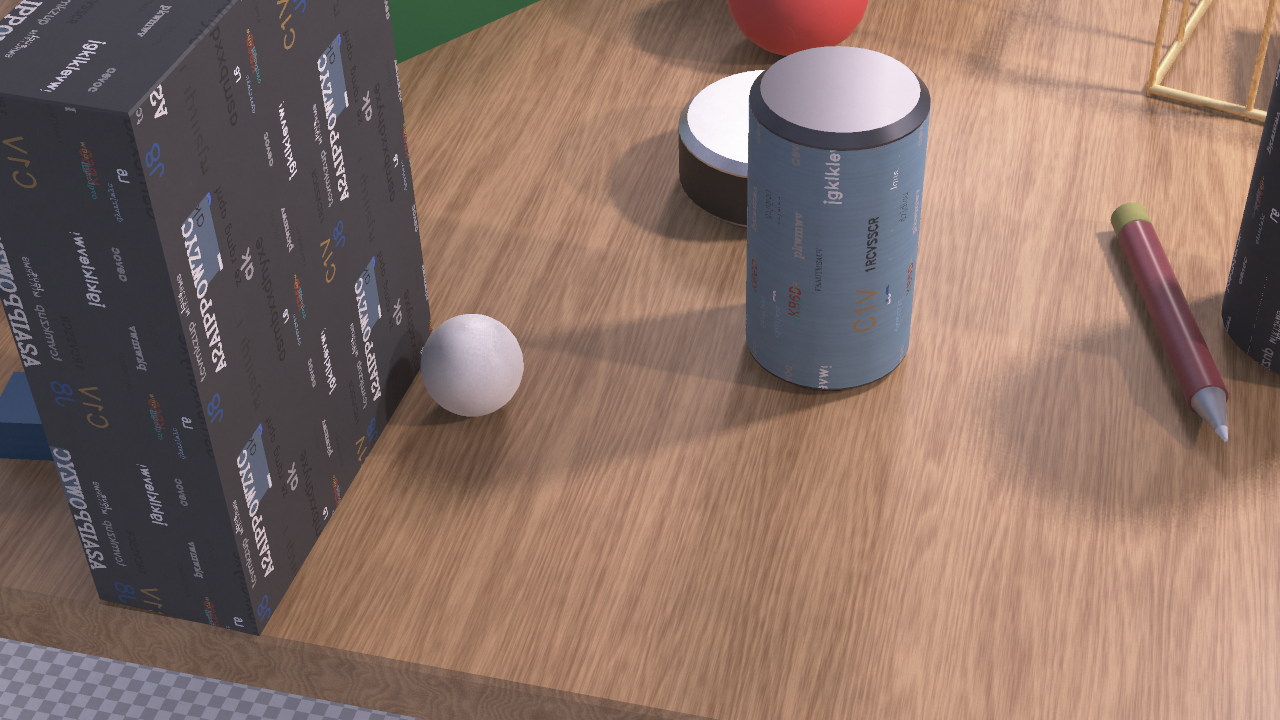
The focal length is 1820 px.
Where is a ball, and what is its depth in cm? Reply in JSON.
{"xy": [471, 365], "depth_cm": 68.7}
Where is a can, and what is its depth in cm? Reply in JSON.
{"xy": [833, 215], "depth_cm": 65.9}
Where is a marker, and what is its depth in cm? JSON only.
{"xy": [1172, 316], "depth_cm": 72.6}
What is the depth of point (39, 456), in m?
0.701
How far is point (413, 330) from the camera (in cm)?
72.1
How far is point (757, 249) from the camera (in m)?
0.692
